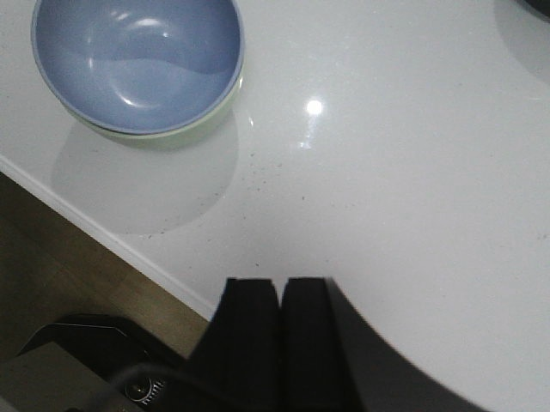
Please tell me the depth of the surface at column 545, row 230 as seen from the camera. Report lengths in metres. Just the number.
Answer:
0.313
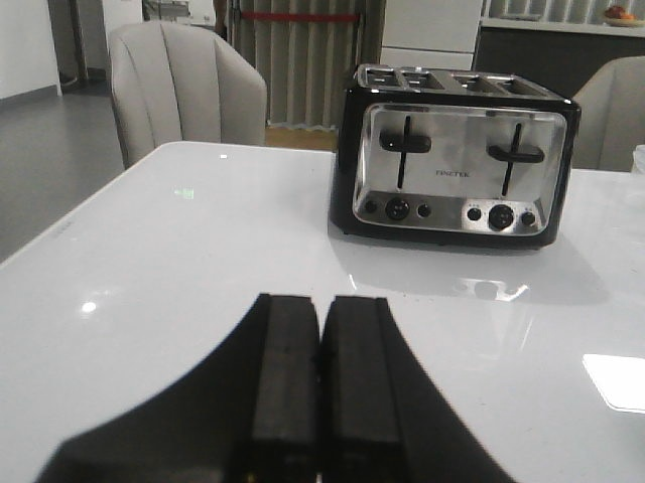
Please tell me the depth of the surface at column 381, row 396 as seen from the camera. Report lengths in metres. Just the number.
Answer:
0.080
